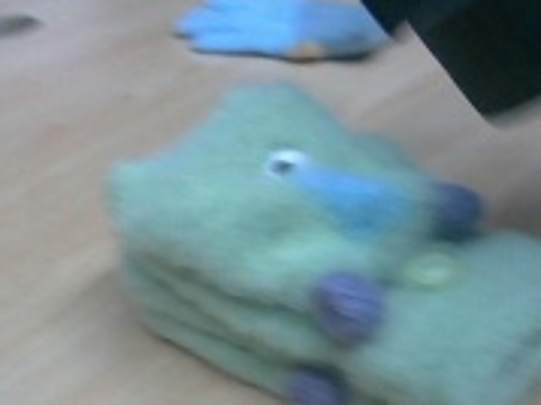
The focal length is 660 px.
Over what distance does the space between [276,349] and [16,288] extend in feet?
0.311

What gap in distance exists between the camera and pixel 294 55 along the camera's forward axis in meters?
0.359

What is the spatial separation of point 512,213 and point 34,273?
163 millimetres

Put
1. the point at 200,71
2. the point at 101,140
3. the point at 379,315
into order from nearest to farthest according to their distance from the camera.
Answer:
the point at 379,315, the point at 101,140, the point at 200,71

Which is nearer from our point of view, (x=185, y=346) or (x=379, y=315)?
(x=379, y=315)

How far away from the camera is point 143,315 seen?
183 mm

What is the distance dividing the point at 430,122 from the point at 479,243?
140 mm

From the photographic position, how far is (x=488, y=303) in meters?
0.141

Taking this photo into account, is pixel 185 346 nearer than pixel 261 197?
No

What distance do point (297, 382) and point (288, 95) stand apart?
8.0cm

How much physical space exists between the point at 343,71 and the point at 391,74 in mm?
25

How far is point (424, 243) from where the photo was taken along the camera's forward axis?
0.515ft

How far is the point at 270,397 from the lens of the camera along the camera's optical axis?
164 millimetres

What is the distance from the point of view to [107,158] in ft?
0.903

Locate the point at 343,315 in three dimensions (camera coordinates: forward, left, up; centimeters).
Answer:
(14.0, -1.5, -2.4)

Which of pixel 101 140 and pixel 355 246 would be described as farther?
pixel 101 140

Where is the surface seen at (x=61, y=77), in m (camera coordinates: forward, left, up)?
(0.358, 0.114, 0.068)

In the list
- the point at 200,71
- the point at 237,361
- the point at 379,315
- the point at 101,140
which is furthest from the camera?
the point at 200,71

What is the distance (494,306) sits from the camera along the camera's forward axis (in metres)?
0.140

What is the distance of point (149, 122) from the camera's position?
11.97 inches

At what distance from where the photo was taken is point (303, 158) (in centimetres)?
16.6

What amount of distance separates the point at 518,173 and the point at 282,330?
5.55 inches

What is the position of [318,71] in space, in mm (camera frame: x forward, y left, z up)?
(350, -24, 67)
